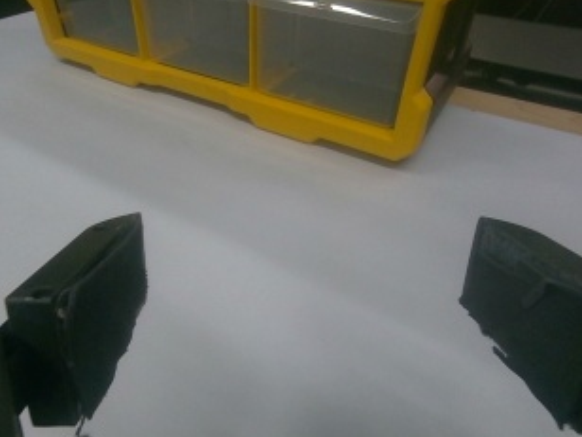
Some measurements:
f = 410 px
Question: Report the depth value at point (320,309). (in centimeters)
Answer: 20.9

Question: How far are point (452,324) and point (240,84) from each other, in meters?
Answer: 0.240

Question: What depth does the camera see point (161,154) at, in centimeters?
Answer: 30.4

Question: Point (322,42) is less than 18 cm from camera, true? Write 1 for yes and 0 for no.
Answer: 0

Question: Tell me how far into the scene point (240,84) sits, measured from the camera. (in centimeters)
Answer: 33.6

